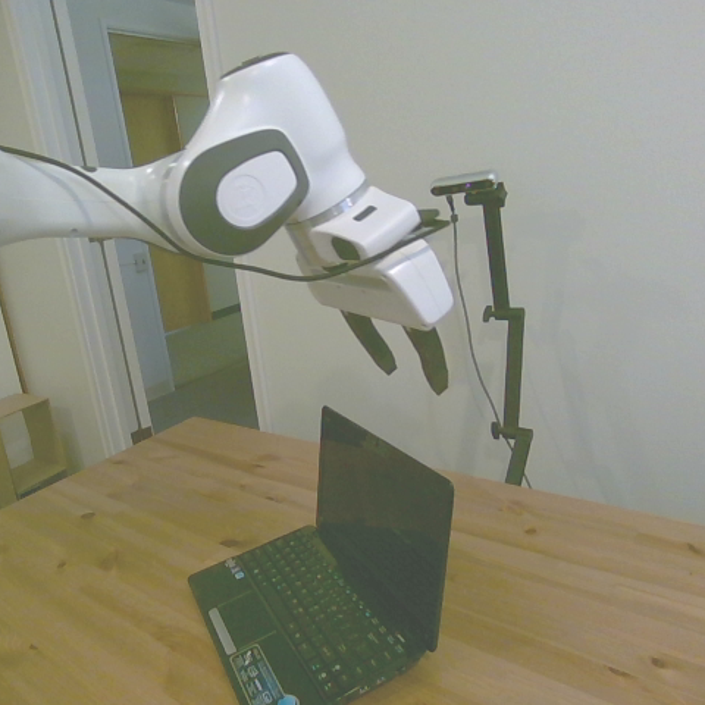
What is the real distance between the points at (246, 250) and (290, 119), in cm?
11.0
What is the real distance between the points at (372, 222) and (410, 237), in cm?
3.5
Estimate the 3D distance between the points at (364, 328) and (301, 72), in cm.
27.0
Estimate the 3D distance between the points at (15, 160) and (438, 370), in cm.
41.6
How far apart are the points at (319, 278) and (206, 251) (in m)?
0.177
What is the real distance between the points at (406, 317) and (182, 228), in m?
0.208
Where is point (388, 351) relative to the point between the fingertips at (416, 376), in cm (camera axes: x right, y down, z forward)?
-2.5, -2.7, 2.8
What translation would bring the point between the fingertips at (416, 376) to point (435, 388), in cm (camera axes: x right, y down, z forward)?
0.8, 1.0, -4.7
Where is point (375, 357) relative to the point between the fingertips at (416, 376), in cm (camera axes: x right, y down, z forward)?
-4.0, -2.0, 2.6
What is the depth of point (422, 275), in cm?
48.0
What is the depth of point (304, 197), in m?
0.476
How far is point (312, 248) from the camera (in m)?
0.521
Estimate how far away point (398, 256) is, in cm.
47.6
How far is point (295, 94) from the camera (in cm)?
46.0
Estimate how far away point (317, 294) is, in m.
0.645
